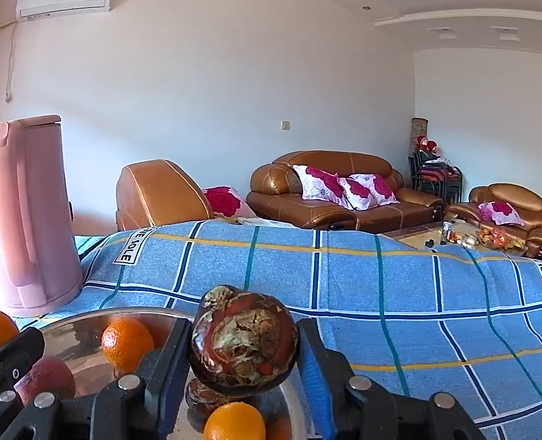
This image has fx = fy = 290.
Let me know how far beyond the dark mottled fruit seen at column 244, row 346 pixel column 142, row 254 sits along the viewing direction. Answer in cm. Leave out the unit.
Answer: 24.1
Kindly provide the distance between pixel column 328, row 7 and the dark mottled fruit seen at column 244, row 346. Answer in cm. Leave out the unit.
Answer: 382.7
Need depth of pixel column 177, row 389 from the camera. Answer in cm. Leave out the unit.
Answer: 7.6
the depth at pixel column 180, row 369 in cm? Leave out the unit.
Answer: 8.3
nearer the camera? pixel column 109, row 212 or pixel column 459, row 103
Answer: pixel column 109, row 212
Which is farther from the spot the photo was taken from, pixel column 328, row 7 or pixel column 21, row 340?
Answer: pixel column 328, row 7
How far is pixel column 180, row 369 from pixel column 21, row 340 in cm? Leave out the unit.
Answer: 9.4
